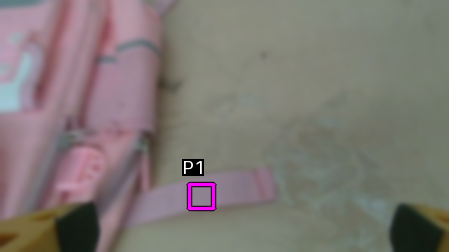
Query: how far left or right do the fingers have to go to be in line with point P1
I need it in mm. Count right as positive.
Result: -33
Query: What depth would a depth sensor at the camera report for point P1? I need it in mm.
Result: 232
